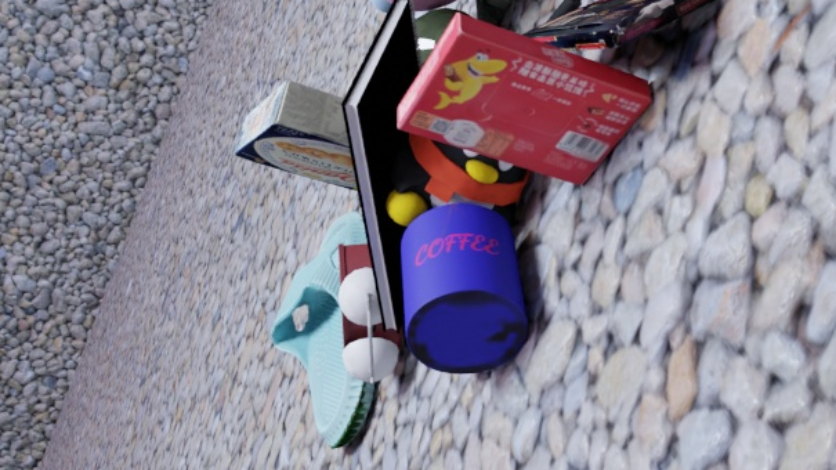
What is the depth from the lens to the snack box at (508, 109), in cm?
78.1
